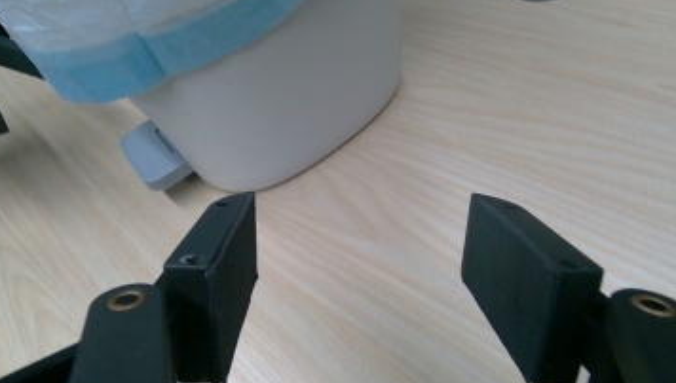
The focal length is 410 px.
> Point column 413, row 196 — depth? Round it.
about 0.25 meters
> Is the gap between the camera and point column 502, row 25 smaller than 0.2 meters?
no
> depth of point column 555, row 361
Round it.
about 0.07 meters
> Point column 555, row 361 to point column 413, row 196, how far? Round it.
about 0.18 meters
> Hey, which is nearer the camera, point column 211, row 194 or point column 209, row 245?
point column 209, row 245
